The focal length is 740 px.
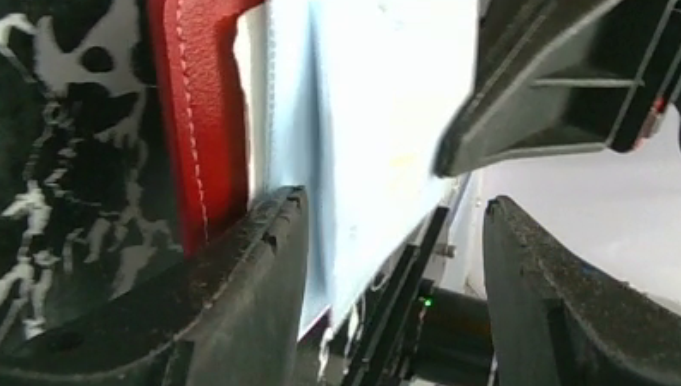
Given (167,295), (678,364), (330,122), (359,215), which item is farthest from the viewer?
(359,215)

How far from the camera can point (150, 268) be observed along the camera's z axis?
174 mm

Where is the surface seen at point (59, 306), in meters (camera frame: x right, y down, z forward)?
(-0.052, 0.021, 0.145)

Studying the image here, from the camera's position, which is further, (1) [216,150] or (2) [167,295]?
(1) [216,150]

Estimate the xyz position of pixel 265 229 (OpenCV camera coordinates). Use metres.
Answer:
(-0.012, 0.005, 0.121)

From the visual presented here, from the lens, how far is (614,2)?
0.20 metres

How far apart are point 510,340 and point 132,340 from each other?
5.6 centimetres

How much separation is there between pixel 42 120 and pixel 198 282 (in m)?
0.05

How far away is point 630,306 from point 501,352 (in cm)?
3.8

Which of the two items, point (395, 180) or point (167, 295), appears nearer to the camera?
point (167, 295)

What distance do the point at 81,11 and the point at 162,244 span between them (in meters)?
0.06

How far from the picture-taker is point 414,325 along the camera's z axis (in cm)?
48.9

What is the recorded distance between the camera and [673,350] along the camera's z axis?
71 millimetres

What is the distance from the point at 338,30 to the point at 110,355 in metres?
0.08

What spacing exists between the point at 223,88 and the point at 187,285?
1.63 inches

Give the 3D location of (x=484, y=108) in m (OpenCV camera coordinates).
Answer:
(0.037, -0.022, 0.188)

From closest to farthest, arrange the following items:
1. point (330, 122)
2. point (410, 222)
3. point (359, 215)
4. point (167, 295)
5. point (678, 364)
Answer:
point (678, 364) < point (167, 295) < point (330, 122) < point (359, 215) < point (410, 222)

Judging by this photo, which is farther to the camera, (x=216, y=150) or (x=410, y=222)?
(x=410, y=222)

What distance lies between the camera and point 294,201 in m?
0.14

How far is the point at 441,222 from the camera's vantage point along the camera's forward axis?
562 millimetres

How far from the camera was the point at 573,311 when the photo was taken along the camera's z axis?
0.278 feet

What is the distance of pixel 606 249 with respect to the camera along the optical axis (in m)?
0.77

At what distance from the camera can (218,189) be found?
135mm
